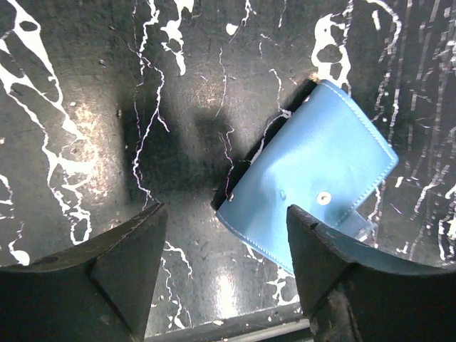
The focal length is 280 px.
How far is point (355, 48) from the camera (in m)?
0.17
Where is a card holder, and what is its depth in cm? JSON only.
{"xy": [328, 157], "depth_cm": 16.6}
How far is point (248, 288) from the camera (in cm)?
20.4
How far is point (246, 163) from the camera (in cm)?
17.4
